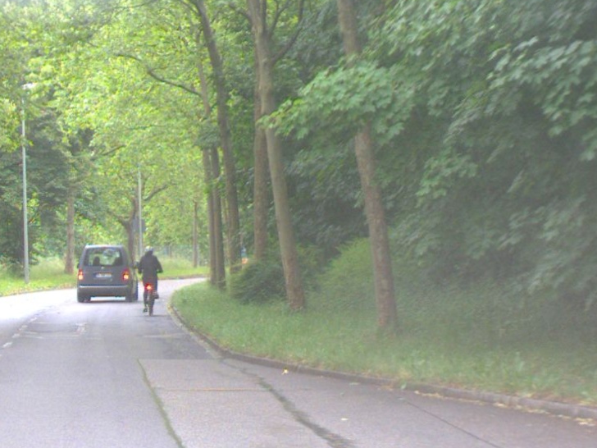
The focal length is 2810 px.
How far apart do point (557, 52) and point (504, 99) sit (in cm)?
105

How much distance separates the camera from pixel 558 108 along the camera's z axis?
27.3m

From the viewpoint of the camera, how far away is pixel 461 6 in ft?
88.4

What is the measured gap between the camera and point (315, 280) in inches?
1958

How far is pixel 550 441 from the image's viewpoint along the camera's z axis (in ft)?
75.4

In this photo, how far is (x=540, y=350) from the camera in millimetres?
32617

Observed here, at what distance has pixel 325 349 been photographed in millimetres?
37447

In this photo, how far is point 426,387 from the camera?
3175cm

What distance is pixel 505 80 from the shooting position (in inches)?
1078

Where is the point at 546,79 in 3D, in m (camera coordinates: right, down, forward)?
(2.23, -1.29, 25.46)

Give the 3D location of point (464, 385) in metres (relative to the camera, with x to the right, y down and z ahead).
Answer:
(1.78, 1.73, 30.34)

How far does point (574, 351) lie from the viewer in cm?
3094

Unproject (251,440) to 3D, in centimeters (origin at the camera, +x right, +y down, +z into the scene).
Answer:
(-39, 181, 2369)

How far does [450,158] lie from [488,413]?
8.42 meters
